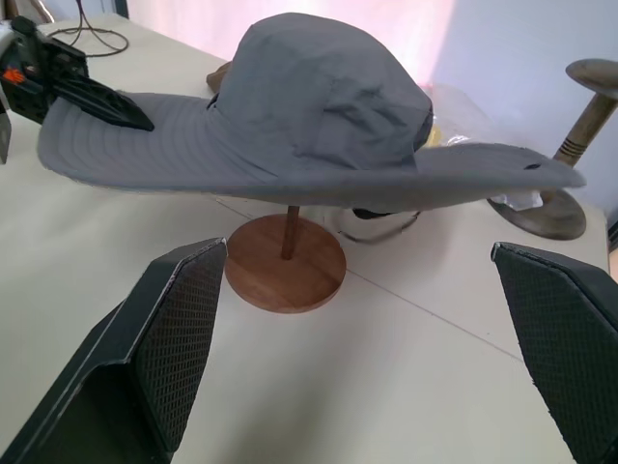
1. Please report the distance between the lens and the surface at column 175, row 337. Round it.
7 cm
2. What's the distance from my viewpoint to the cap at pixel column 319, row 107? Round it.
24 cm
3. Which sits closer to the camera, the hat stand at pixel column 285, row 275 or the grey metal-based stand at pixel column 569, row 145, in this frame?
The hat stand
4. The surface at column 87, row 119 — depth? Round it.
31 cm
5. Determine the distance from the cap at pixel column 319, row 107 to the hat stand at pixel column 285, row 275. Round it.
20 cm
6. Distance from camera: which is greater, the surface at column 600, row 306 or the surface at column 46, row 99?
The surface at column 46, row 99
